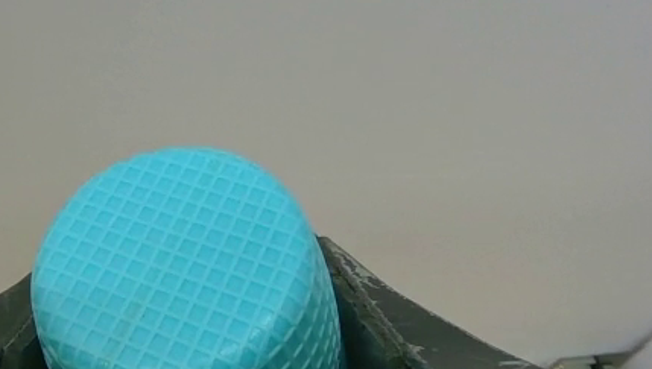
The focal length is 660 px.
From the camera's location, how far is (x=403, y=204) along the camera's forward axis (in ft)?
1.224

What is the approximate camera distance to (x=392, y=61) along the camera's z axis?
0.289m

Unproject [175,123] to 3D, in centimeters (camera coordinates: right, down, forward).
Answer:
(-6.9, -2.8, 29.3)

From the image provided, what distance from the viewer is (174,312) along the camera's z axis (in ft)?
0.251

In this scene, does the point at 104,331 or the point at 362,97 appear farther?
the point at 362,97

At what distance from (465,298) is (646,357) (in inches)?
8.00

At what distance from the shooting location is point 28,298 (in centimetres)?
9.3

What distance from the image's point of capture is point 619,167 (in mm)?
380

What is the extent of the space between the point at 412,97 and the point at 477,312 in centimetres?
23.4

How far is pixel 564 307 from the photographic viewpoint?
0.507 meters

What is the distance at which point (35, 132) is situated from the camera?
28.0cm

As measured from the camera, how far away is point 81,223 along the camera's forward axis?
0.270 ft

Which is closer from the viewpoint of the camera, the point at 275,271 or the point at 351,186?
the point at 275,271

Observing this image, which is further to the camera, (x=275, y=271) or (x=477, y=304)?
(x=477, y=304)

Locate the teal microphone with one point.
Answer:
(190, 322)

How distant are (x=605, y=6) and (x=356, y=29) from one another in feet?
0.332

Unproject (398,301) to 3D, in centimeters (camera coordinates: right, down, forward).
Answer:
(1.0, 1.7, 10.2)
